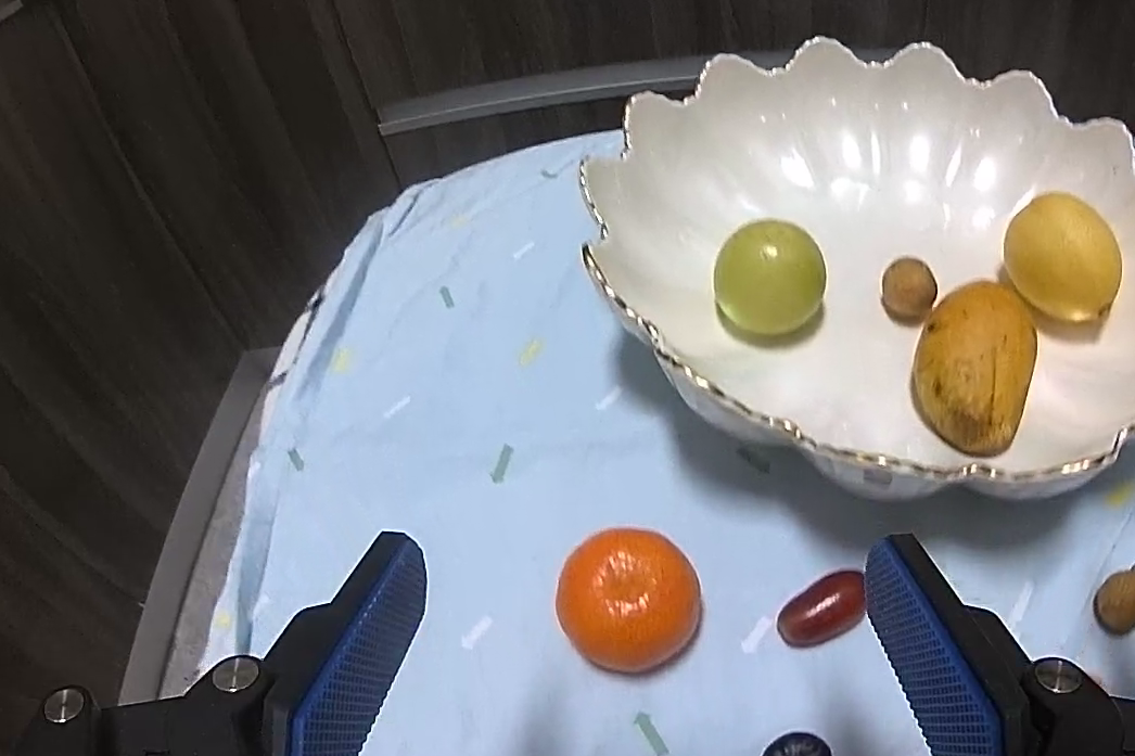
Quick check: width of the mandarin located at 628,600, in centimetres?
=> ~4.5 cm.
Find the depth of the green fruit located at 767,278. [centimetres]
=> ~26.0 cm.
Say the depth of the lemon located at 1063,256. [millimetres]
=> ~242 mm.
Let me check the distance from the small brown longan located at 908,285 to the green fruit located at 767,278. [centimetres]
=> ~6.4 cm.
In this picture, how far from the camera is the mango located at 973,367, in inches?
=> ~8.8 in.
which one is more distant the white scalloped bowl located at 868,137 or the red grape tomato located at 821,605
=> The white scalloped bowl.
